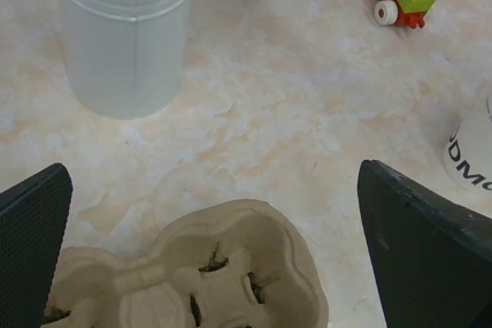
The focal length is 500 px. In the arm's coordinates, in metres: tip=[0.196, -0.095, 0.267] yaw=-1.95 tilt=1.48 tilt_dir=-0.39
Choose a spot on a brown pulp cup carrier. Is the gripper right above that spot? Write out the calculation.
Brown pulp cup carrier: pixel (204, 312)
Spot straight below the gripper: (172, 309)
Error right in the picture ≈ 0.024 m
Error up in the picture ≈ 0.008 m
Picture right, in the arm's axes = (cos(yaw), sin(yaw)) = (cos(-1.95), sin(-1.95)) = (-0.370, -0.929)
Picture up, in the arm's axes = (-sin(yaw), cos(yaw)) = (0.929, -0.370)
Move = error right × picture right + error up × picture up = 0.024 × (-0.370, -0.929) + 0.008 × (0.929, -0.370) = (-0.001, -0.025) m
Goal = tip + move = (0.196, -0.095) + (-0.001, -0.025) = (0.195, -0.120) m
Distance to move = √((-0.001)² + (-0.025)²) = 0.025 m
Lined up (within 0.02 m)? 0.025 ≥ 0.02, so no
